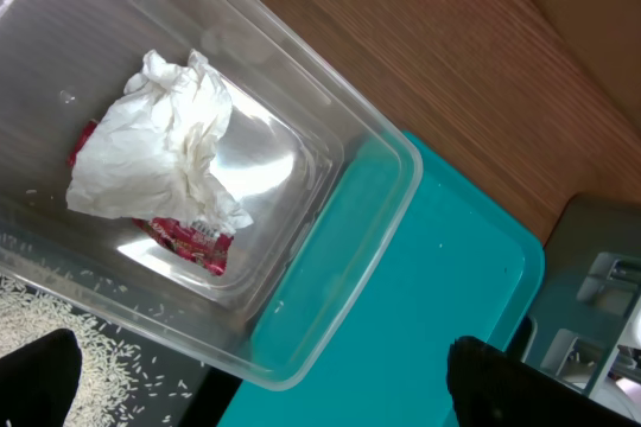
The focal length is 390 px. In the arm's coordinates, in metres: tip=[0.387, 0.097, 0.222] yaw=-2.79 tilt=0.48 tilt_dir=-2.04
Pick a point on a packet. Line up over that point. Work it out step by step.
Packet: pixel (196, 237)
Where the gripper would land: (171, 228)
Offset right in the picture ≈ 0.017 m
Offset up in the picture ≈ -0.008 m
Picture right, in the arm's axes = (cos(yaw), sin(yaw)) = (cos(-2.79), sin(-2.79)) = (-0.939, -0.344)
Picture up, in the arm's axes = (-sin(yaw), cos(yaw)) = (0.344, -0.939)
Move = offset right × picture right + offset up × picture up = 0.017 × (-0.939, -0.344) + (-0.008) × (0.344, -0.939) = (-0.019, 0.002) m
Goal = tip + move = (0.387, 0.097) + (-0.019, 0.002) = (0.368, 0.099) m
Length of the move = √((-0.019)² + 0.002²) = 0.019 m
Lined up before moving (within 0.02 m)? 0.019 < 0.02, so yes
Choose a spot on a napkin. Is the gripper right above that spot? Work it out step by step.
Napkin: pixel (164, 141)
Where the gripper would land: (171, 228)
Offset right in the picture ≈ -0.004 m
Offset up in the picture ≈ 0.058 m
Picture right, in the arm's axes = (cos(yaw), sin(yaw)) = (cos(-2.79), sin(-2.79)) = (-0.939, -0.344)
Picture up, in the arm's axes = (-sin(yaw), cos(yaw)) = (0.344, -0.939)
Move = offset right × picture right + offset up × picture up = -0.004 × (-0.939, -0.344) + 0.058 × (0.344, -0.939) = (0.024, -0.053) m
Goal = tip + move = (0.387, 0.097) + (0.024, -0.053) = (0.411, 0.044) m
Length of the move = √(0.024² + (-0.053)²) = 0.058 m
Lined up (within 0.02 m)? 0.058 ≥ 0.02, so no
